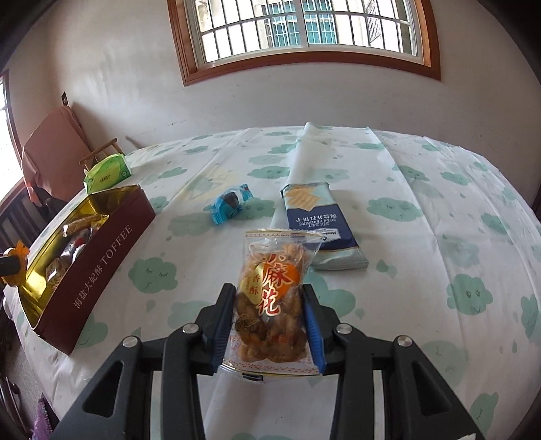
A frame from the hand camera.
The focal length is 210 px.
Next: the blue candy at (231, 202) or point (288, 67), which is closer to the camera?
the blue candy at (231, 202)
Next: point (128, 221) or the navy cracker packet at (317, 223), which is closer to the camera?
the navy cracker packet at (317, 223)
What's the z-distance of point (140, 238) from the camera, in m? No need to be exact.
0.24 m
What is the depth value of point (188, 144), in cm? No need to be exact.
52 cm
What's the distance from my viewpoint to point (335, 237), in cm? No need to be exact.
17 cm
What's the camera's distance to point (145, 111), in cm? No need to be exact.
119 cm
